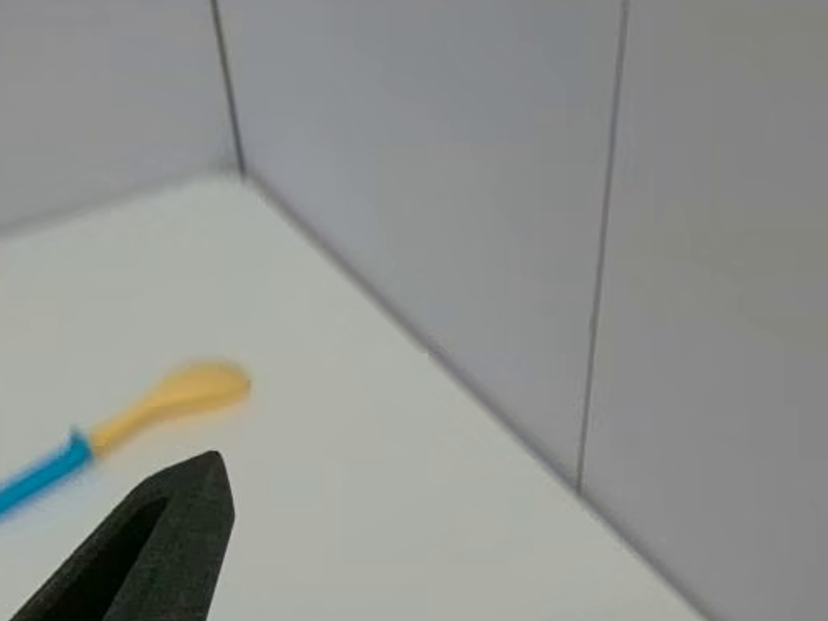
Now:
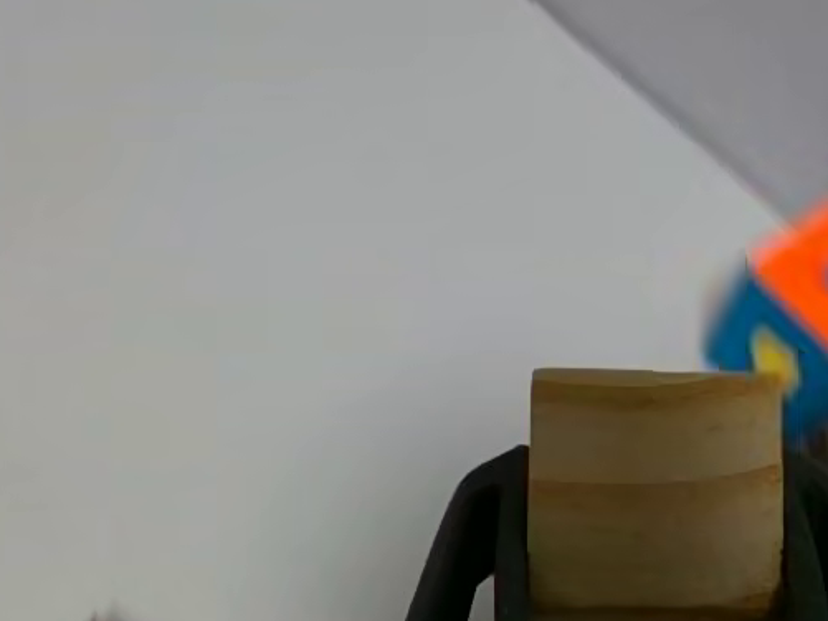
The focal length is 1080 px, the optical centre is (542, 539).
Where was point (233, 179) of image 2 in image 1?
out of view
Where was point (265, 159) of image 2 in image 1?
out of view
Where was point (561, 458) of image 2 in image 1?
moved
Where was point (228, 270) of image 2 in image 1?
out of view
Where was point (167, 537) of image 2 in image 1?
out of view
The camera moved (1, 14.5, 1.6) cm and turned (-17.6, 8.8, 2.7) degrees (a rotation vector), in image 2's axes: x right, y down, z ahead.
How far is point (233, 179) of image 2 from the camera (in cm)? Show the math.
Match in image 1: out of view, so can't triangulate
Estimated depth ≈ 43.8 cm
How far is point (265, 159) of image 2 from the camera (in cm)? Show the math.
Match in image 1: out of view, so can't triangulate
Estimated depth ≈ 44.6 cm
